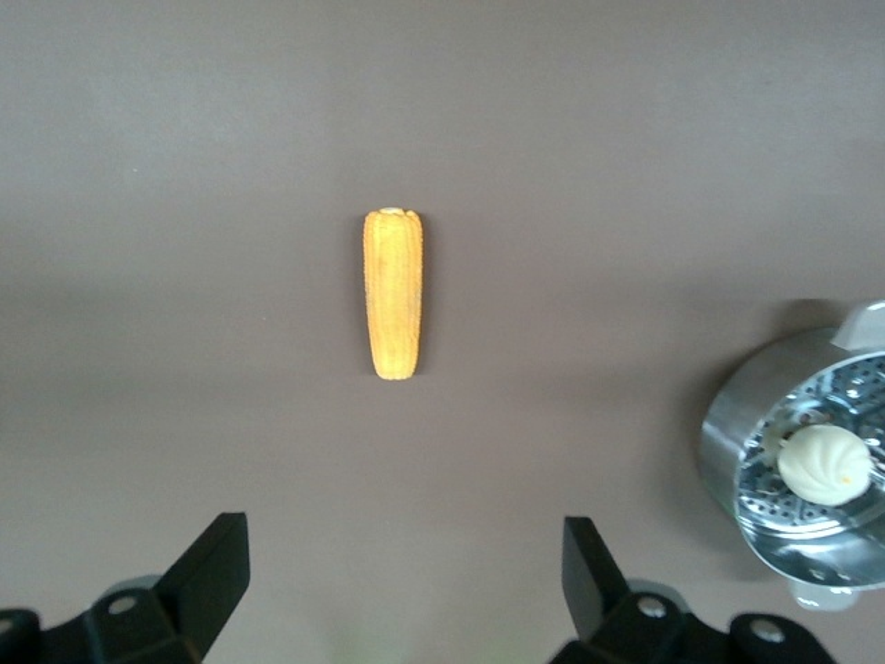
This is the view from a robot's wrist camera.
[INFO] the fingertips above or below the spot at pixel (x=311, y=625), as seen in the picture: above
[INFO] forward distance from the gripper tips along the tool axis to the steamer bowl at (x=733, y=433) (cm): 31
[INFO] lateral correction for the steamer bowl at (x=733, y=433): right
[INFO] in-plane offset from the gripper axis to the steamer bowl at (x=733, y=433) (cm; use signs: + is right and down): [27, 7]
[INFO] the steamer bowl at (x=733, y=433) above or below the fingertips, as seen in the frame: above
